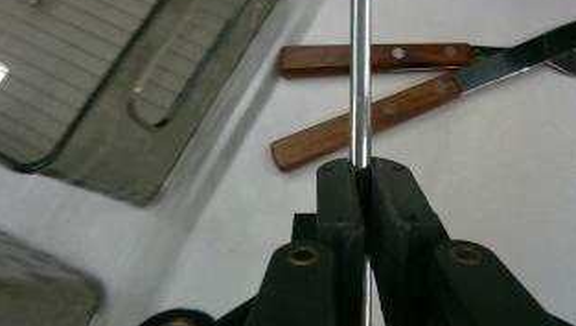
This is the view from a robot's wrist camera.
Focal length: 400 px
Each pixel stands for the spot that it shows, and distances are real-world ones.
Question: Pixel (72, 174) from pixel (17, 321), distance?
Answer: It's about 5.5 cm.

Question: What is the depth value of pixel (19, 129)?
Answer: I'd estimate 22.8 cm.

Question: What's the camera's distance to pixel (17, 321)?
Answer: It's 14.8 cm away.

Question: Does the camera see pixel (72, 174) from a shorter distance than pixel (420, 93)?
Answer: yes

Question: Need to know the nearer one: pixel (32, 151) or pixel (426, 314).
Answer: pixel (426, 314)

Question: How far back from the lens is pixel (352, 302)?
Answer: I'd estimate 7.7 cm.

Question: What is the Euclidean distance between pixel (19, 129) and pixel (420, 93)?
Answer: About 21.2 cm, straight-line.

